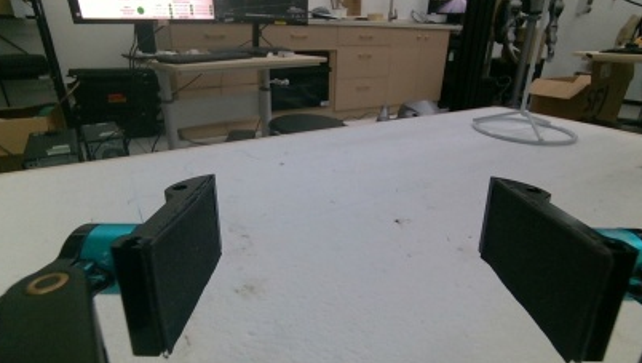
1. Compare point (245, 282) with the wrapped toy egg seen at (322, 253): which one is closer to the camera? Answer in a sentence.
I can't answer that: there isn't a wrapped toy egg in the photo.
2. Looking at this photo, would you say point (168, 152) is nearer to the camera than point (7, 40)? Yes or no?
yes
